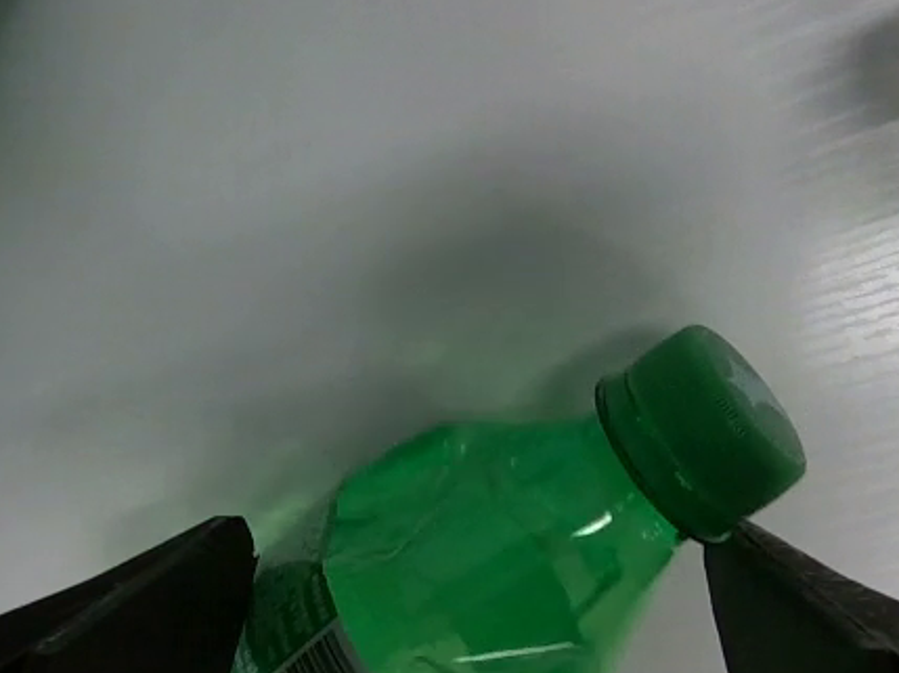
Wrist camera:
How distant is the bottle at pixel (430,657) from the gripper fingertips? roughly 3.3 cm
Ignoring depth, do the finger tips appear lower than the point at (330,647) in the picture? no
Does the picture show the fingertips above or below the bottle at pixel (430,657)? above
